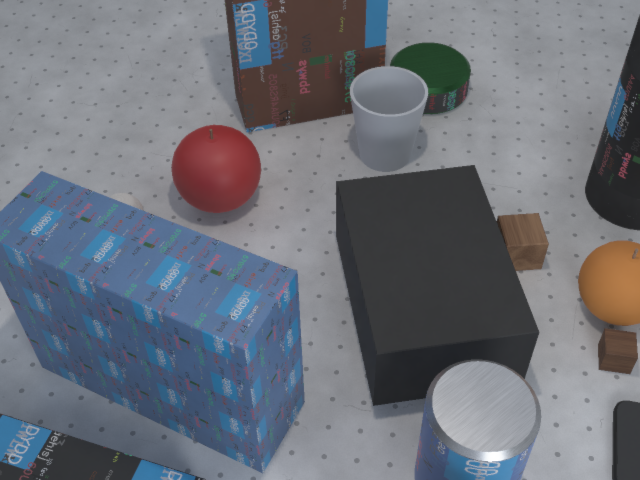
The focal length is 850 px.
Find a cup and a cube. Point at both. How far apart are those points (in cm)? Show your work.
Cup: pixel (387, 131), depth: about 78.8 cm
Cube: pixel (524, 240), depth: about 73.1 cm
Difference across the image: about 15.2 cm
Depth difference = 78.8 - 73.1 = 5.7 cm
Straight-line distance = sqrt(difference across the image^2 + depth difference^2) = sqrt(15.2^2 + 5.7^2) = 16.2 cm
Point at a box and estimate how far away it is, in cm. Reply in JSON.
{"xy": [156, 316], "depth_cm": 53.1}
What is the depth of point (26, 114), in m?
0.904
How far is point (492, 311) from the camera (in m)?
0.636
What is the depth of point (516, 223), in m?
0.744
